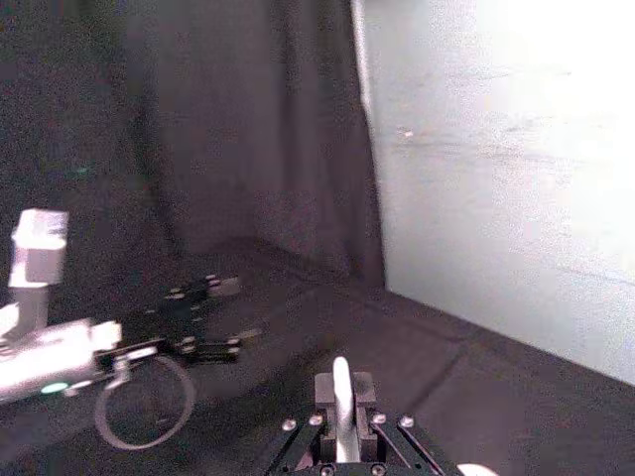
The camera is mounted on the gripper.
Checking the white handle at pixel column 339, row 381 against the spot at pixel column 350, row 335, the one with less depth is the white handle at pixel column 339, row 381.
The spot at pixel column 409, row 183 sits 88 cm from the camera.
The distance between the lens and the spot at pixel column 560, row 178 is 65 cm.
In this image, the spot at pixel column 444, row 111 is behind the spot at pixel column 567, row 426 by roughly 40 cm.
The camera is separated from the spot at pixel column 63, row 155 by 68 cm.
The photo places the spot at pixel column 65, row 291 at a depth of 75 cm.
